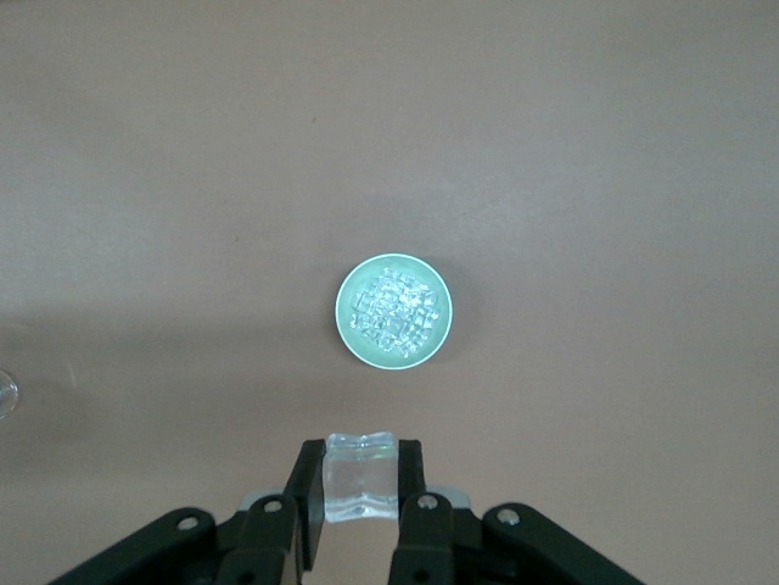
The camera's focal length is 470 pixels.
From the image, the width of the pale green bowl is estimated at 136 mm.
